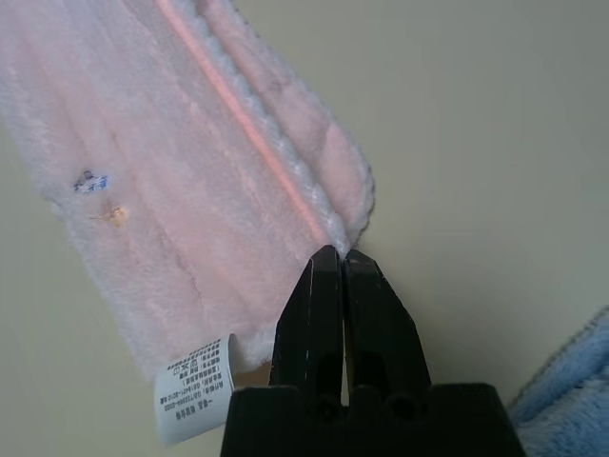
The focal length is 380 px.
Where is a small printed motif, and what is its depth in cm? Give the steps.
Position in the image: (90, 181)
Edges: (76, 182), (108, 182)
Span in pixels = 108 - 76 = 32 px
Physical span ≈ 1.3 cm
Distance from the camera = focal length × physical span / span in pixels = 380 × 1.3 / 32 = 15.4 cm
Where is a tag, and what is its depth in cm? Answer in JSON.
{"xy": [195, 386], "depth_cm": 10.6}
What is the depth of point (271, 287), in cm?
13.8
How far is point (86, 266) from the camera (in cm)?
14.9
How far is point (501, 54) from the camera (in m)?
0.20
